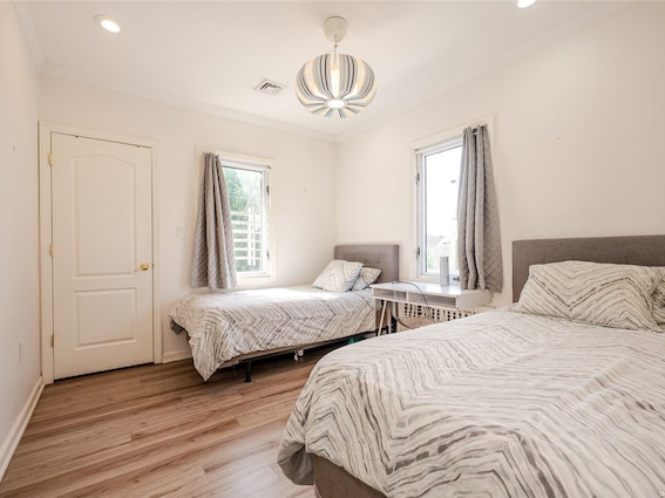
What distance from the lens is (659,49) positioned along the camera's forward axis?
76.5 inches

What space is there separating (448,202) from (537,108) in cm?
103

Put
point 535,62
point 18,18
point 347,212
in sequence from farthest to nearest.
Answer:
point 347,212
point 535,62
point 18,18

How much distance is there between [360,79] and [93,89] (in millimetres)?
2500

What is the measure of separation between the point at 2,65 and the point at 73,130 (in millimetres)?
1177

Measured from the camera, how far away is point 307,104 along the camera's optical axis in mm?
2360

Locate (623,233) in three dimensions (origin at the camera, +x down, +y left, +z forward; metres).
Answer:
(-0.10, -1.85, 2.06)

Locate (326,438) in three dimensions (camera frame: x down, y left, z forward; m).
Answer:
(0.66, 0.02, 1.10)

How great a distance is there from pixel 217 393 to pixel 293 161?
2816 millimetres

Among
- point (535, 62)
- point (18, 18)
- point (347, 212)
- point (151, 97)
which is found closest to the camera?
point (18, 18)

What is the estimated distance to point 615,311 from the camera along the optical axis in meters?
1.66

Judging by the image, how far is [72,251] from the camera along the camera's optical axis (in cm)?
274

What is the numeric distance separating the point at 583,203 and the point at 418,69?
5.58 feet

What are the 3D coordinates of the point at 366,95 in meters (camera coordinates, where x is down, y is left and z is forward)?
(-1.10, -0.24, 2.28)

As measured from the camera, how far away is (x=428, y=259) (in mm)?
3382

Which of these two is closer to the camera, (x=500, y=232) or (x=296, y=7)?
(x=296, y=7)

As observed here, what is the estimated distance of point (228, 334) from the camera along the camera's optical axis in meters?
2.52

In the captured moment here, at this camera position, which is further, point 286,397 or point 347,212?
point 347,212

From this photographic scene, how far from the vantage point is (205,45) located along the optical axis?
7.99 ft

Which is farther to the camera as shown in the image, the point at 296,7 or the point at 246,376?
the point at 246,376

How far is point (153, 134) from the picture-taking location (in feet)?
10.3

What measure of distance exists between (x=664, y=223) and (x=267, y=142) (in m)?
3.58

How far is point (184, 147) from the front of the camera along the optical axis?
331 cm
